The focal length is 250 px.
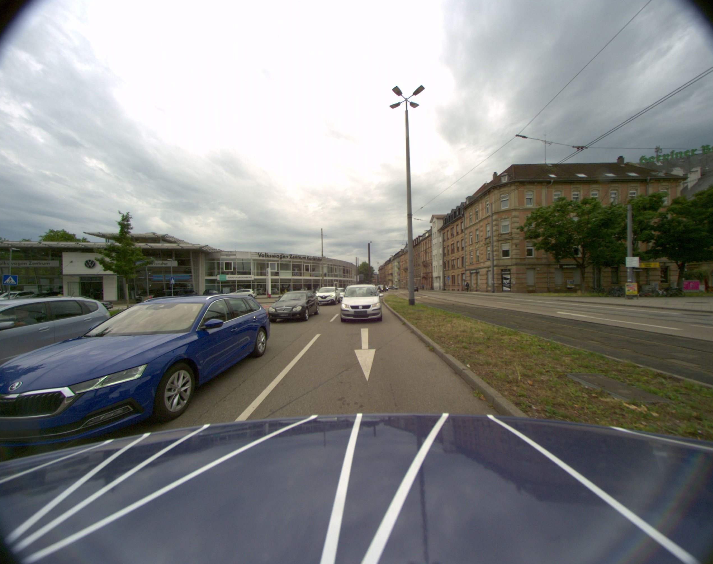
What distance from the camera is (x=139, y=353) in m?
3.13

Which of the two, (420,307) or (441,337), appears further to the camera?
(420,307)

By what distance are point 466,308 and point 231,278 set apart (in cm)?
3486

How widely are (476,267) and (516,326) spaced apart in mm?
36441

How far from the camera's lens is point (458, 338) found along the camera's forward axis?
7017 mm

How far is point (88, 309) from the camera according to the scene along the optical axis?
6875 millimetres

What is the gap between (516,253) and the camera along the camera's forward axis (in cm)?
3469

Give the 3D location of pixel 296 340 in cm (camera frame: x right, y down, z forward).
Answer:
(-190, 186, 809)

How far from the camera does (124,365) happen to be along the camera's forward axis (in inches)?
112

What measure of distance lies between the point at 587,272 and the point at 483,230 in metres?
14.7

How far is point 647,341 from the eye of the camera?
21.8 ft

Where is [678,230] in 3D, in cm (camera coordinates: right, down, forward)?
(3291, -526, 2552)

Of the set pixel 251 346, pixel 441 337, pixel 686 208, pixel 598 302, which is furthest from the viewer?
pixel 686 208

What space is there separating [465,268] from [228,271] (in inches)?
1592

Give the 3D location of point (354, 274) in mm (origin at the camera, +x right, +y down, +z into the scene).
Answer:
(-360, -1832, 66865)

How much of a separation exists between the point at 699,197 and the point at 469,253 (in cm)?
2494

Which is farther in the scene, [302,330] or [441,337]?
[302,330]

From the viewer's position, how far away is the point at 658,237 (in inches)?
1113

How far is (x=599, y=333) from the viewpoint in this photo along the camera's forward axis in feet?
24.9

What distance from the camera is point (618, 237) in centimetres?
2931

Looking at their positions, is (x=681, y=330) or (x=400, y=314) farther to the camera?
(x=400, y=314)

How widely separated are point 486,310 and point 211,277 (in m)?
37.9

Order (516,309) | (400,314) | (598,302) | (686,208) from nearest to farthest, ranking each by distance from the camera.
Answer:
1. (400,314)
2. (516,309)
3. (598,302)
4. (686,208)
